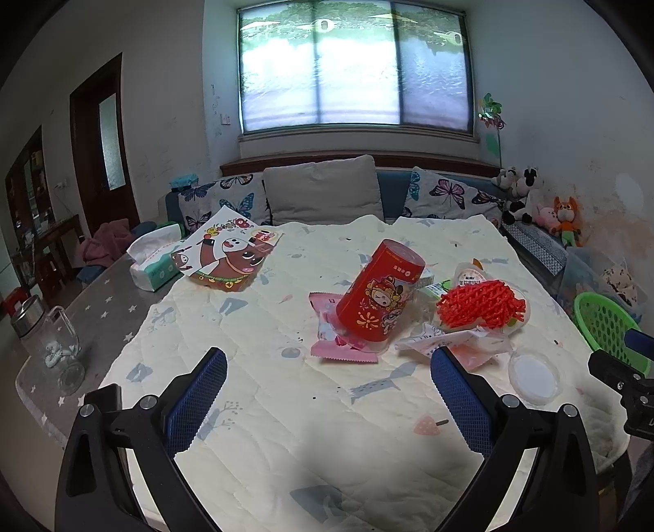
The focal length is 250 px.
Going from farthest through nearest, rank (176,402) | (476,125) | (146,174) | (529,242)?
(476,125) → (146,174) → (529,242) → (176,402)

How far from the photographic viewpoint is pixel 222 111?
56.94 inches

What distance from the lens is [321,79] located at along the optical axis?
1.606m

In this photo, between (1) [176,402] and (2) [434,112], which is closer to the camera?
(1) [176,402]

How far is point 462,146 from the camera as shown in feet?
5.652

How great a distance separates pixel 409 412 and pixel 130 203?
223.5cm

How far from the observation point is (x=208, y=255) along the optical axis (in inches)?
19.32

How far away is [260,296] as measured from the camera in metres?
0.426

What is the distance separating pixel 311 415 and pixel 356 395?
5.3 centimetres

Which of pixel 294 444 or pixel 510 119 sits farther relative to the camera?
pixel 510 119

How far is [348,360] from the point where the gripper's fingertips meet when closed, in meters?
0.164

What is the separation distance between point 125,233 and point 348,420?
1.479 m

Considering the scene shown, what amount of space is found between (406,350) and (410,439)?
0.123 meters

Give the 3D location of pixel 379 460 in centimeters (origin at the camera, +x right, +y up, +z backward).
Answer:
(4.9, -16.9, -18.7)

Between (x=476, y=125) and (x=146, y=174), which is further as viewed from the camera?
(x=476, y=125)

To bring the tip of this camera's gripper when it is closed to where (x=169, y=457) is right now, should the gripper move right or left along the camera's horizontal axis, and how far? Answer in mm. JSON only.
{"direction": "left", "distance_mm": 41}

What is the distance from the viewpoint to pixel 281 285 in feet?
1.482

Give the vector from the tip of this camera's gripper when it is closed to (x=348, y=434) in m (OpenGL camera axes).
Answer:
(0.022, -0.119, -0.084)

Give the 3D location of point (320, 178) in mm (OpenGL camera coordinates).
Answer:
(-29, 509, -1213)

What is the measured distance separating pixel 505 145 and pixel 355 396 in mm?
1929

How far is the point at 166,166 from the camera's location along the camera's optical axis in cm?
139.7

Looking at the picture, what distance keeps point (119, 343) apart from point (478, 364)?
21.41 inches

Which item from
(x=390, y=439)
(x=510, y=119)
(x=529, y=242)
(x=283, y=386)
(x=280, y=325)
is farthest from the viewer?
(x=510, y=119)

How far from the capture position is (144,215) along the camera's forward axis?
158.4 cm

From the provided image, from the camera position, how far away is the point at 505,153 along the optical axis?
1277mm

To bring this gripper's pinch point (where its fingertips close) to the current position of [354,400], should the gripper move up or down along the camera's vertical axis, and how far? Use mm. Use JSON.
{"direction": "down", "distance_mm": 97}

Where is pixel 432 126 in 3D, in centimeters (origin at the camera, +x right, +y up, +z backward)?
(91.6, 131.0, -175.0)
